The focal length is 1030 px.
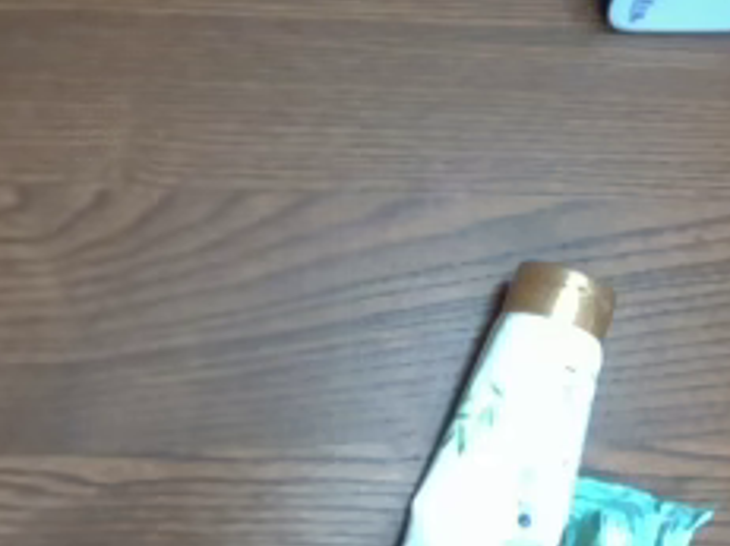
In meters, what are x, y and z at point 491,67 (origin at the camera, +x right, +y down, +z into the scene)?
(0.065, -0.102, 0.516)

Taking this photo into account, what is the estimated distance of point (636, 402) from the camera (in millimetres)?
477

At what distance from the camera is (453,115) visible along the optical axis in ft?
1.67

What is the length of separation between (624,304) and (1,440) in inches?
11.42

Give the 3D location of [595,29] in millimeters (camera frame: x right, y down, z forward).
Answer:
(120, -125, 525)

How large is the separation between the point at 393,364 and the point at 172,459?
10.7 centimetres

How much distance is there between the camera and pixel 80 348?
1.543 ft

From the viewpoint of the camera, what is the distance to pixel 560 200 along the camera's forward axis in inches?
19.72

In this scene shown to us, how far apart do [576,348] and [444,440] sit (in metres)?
0.08

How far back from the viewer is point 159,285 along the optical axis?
48.0cm

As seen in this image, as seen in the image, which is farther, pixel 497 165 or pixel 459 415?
pixel 497 165

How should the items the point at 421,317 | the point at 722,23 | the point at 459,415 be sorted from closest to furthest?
the point at 459,415 → the point at 421,317 → the point at 722,23

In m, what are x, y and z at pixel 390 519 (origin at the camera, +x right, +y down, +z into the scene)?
(0.012, 0.111, 0.458)

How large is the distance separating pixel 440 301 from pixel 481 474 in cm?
9.2

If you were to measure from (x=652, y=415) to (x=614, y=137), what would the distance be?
14.1 cm

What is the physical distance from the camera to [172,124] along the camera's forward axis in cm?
50.0

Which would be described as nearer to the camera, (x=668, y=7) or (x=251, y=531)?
(x=251, y=531)

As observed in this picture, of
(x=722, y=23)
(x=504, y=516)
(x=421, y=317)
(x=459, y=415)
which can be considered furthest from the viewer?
(x=722, y=23)

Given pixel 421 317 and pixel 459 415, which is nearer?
pixel 459 415

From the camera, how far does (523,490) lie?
1.386 ft

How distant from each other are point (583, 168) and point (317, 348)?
15.9 cm

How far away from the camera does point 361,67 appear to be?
0.51m

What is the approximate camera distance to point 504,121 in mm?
510
